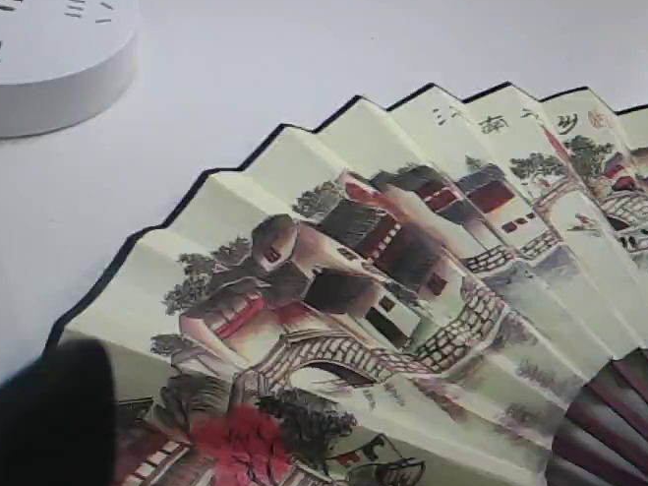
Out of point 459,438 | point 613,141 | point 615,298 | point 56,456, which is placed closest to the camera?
point 56,456

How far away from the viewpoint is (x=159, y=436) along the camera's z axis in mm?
341

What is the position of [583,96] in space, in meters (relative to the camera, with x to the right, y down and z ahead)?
(0.168, -0.095, 0.561)

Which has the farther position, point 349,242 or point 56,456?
point 349,242

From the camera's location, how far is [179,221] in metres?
0.411

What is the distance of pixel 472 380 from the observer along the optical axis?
383mm

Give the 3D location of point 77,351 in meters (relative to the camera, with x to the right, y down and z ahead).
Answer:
(-0.031, 0.013, 0.115)

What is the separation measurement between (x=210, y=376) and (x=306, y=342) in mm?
51

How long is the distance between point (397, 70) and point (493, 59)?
0.073 metres

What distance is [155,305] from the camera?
1.230 ft

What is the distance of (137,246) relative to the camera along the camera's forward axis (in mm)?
394

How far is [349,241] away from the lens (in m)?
0.424

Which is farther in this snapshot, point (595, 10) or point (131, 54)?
point (595, 10)

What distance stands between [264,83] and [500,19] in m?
0.203

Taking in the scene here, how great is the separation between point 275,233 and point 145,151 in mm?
81

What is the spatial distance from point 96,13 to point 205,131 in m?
0.081

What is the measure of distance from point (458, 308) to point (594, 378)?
0.223 ft

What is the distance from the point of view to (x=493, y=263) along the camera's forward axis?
43.7 cm

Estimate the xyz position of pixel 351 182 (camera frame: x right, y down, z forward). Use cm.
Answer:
(1.4, -3.1, 45.3)

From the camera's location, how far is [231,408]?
13.49 inches

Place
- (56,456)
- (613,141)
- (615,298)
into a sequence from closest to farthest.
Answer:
(56,456) < (615,298) < (613,141)

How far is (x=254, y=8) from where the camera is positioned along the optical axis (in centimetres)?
55.2
